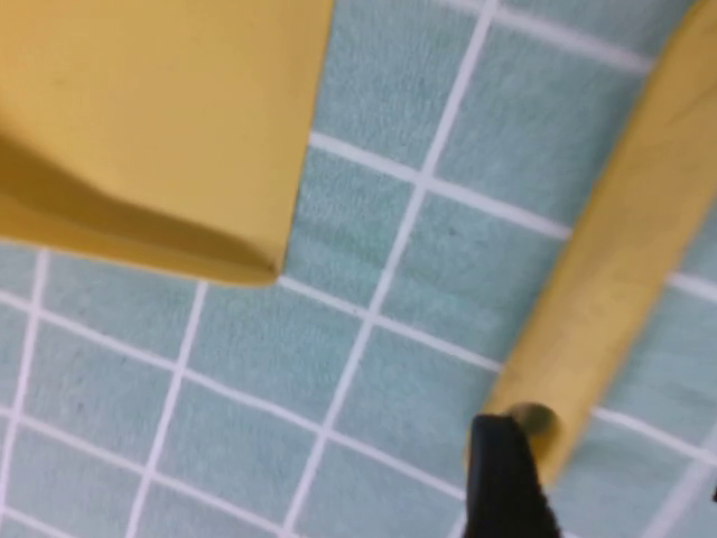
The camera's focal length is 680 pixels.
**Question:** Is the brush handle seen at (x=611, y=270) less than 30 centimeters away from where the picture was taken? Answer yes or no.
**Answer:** yes

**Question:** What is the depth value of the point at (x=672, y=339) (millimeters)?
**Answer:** 173 millimeters

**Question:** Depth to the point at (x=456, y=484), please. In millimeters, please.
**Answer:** 199 millimeters

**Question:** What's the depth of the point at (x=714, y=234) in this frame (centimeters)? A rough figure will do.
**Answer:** 16 centimeters

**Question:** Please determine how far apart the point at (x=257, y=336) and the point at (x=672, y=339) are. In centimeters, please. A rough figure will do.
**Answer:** 11 centimeters

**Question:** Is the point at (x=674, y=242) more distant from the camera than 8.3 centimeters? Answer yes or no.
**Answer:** yes

